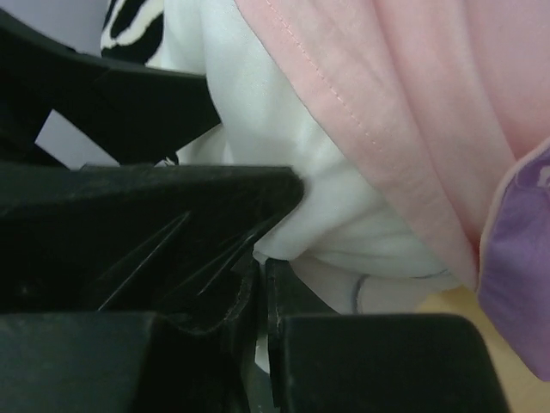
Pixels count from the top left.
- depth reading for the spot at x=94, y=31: 55.9 cm
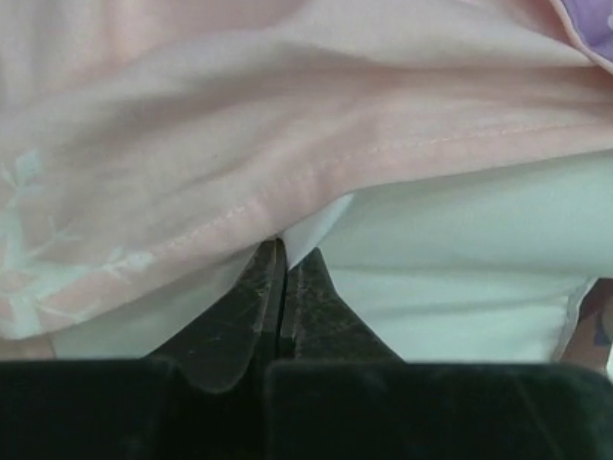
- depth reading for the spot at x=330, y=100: 14.6 cm
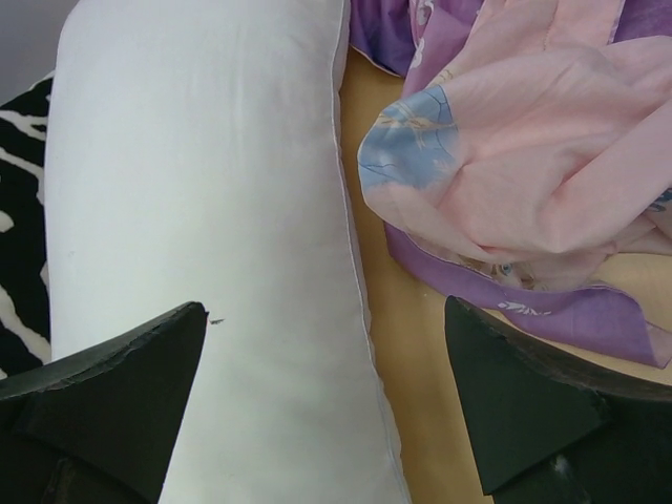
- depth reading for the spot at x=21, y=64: 66.4 cm
